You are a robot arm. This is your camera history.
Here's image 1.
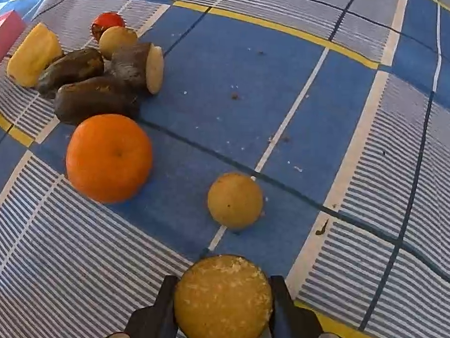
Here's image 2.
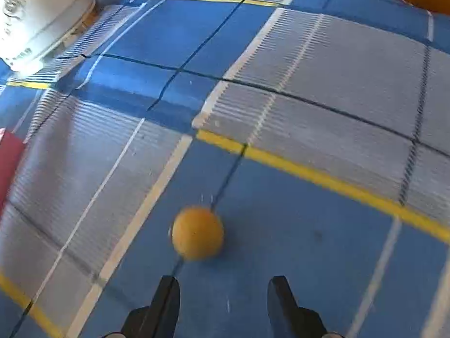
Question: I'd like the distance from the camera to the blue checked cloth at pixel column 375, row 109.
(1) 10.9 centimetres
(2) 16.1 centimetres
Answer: (2) 16.1 centimetres

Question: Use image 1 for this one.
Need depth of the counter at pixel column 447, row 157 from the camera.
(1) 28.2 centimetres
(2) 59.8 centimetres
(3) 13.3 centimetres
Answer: (3) 13.3 centimetres

